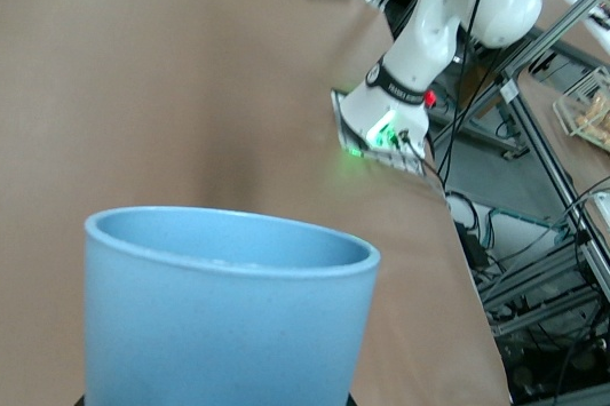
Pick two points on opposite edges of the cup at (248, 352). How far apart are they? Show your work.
Actual span: about 6.5 cm
Edge pixels: (86, 352), (357, 352)
Span in the image = 357 - 86 = 271 px
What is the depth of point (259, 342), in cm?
9.1
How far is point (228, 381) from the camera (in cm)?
9.2
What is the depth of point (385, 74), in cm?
91.3
